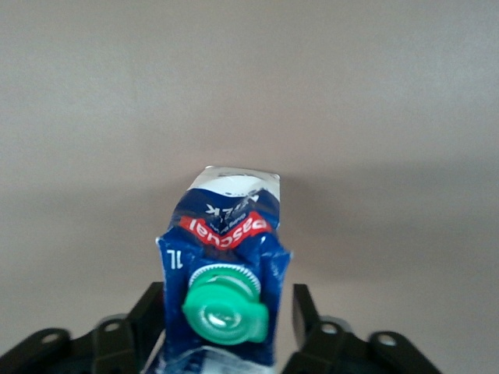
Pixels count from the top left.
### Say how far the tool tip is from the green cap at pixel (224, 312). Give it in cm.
The fingertips are 4.5 cm from the green cap at pixel (224, 312).

